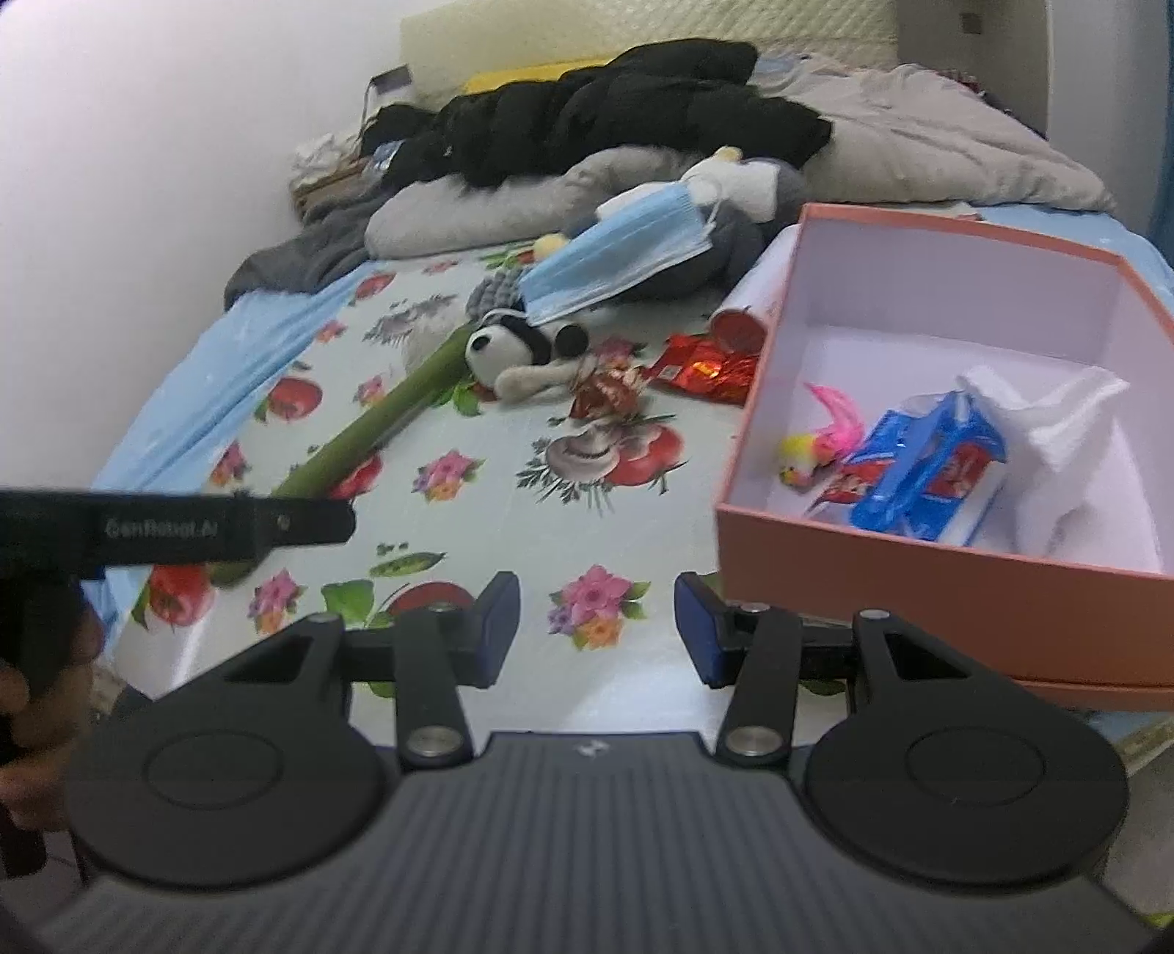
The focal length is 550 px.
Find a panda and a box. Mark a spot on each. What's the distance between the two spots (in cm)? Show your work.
Panda: pixel (519, 359), depth ≈ 46.3 cm
Box: pixel (894, 303), depth ≈ 41.6 cm
Offset across the image ≈ 33.3 cm
Depth offset = 46.3 - 41.6 = 4.7 cm
Distance = √(offset across the image² + depth offset²) = √(33.3² + 4.7²) = 33.6 cm
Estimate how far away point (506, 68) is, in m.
1.597
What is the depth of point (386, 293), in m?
0.697
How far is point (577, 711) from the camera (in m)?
0.264
